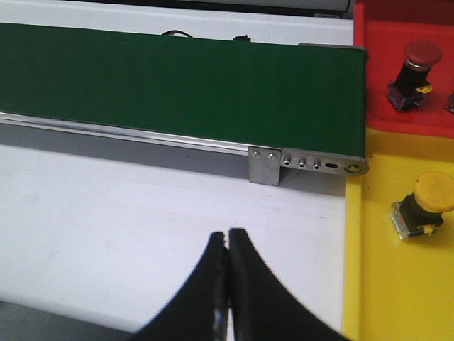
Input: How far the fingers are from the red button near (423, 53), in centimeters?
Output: roughly 36.5 cm
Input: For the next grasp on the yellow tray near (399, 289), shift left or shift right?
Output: right
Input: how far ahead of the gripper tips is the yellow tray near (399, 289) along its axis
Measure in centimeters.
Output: roughly 16.5 cm
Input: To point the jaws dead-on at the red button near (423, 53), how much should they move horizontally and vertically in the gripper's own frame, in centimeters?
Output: right by 20.7 cm, up by 4.7 cm
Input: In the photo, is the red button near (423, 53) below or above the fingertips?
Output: above
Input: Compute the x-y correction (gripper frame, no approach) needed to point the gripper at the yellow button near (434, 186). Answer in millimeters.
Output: right by 171 mm, down by 51 mm
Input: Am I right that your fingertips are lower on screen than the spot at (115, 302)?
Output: no
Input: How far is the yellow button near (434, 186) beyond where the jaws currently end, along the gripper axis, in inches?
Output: roughly 6.8 in
